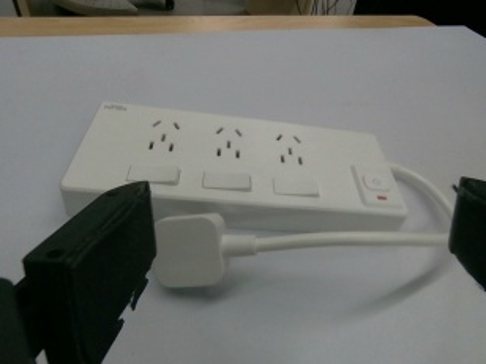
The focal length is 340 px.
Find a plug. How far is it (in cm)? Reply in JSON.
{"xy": [196, 249], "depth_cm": 17.1}
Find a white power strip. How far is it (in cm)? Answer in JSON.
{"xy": [286, 177], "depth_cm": 22.7}
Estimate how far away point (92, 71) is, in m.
0.31
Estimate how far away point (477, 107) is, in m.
0.41
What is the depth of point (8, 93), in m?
0.27
